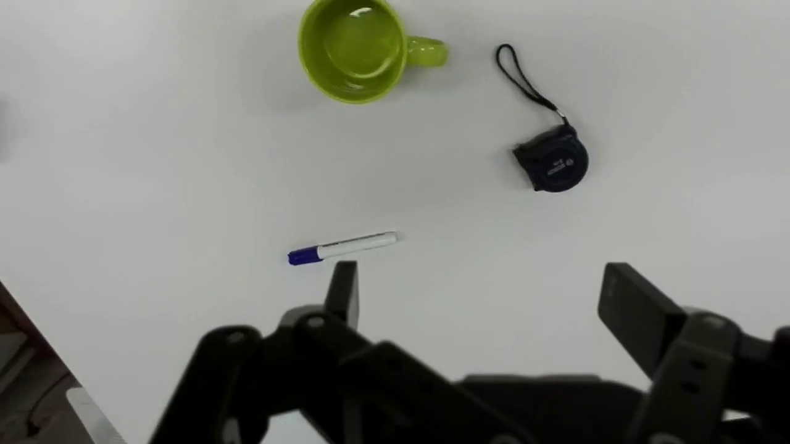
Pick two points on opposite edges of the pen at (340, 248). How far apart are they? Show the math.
Actual size: about 13.4 cm
Edges: (288, 259), (397, 238)
Size in the image = sqrt((397 - 288)^2 + (259 - 238)^2) = 111 px
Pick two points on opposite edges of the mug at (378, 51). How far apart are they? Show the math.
Actual size: about 12.2 cm
Edges: (299, 51), (447, 51)
Size in the image = 447 - 299 = 148 px
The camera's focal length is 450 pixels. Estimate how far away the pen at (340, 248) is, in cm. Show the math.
Distance = focal length * actual size / size in the image = 450 * 13.4 / 111 = 54.3 cm
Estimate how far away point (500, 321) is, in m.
0.600
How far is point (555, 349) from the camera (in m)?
0.621
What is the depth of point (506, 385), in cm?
9.4
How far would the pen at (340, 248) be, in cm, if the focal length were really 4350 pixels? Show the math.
Distance = focal length * actual size / size in the image = 4350 * 13.4 / 111 = 525.1 cm
